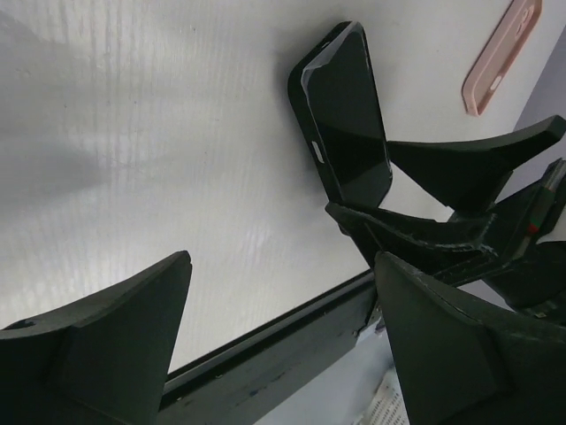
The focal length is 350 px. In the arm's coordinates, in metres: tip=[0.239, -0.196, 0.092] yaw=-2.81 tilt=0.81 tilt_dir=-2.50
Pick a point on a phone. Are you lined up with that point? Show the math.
Phone: pixel (332, 93)
Where the gripper would land if lowered vertically: (184, 187)
Gap right in the picture ~ 0.098 m
Gap up in the picture ~ 0.035 m
Picture right, in the arm's axes = (cos(yaw), sin(yaw)) = (cos(-2.81), sin(-2.81)) = (-0.946, -0.326)
Picture up, in the arm's axes = (-sin(yaw), cos(yaw)) = (0.326, -0.946)
Move = gap right * picture right + gap up * picture up = 0.098 * (-0.946, -0.326) + 0.035 * (0.326, -0.946) = (-0.081, -0.065) m
Goal = tip + move = (0.239, -0.196) + (-0.081, -0.065) = (0.158, -0.261) m
Length of the move = sqrt((-0.081)**2 + (-0.065)**2) = 0.104 m
Lined up (within 0.02 m)? 0.104 >= 0.02, so no
